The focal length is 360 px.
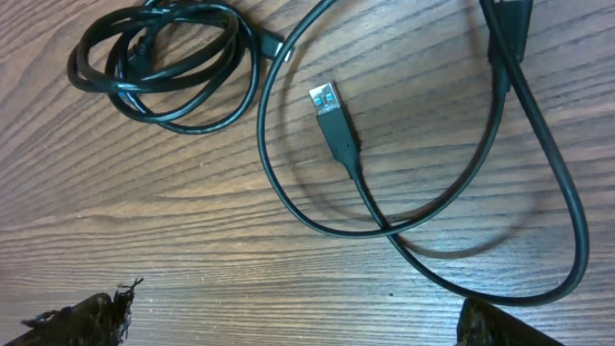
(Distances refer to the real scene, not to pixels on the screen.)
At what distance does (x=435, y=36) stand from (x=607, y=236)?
114 mm

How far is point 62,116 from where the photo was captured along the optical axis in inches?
9.74

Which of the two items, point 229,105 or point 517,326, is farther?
point 229,105

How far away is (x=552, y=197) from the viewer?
16.1 cm

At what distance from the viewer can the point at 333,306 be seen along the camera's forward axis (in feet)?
0.727

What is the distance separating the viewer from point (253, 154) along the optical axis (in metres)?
0.205

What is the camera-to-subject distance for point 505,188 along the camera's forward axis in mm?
167

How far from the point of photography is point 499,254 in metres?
0.177

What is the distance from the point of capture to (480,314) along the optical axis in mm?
86

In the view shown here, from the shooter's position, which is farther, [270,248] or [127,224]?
[127,224]

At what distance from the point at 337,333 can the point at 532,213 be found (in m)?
0.133

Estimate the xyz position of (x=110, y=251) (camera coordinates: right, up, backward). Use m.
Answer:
(-0.156, -0.063, -0.278)

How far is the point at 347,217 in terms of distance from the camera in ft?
0.650

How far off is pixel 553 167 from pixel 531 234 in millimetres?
37

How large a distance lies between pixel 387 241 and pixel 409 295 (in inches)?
1.36

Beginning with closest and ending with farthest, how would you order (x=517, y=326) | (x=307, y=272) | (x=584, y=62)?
(x=517, y=326) → (x=584, y=62) → (x=307, y=272)

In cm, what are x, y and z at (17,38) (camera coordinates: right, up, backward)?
(-19.7, 9.2, -23.8)

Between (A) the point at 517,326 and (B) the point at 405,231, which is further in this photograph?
(B) the point at 405,231

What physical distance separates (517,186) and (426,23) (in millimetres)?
82

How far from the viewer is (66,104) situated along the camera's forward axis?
0.242 metres

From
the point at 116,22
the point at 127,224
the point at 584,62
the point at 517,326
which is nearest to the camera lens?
the point at 517,326

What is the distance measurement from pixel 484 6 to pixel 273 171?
0.122 meters

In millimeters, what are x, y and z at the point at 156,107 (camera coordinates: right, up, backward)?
(-92, 40, -216)
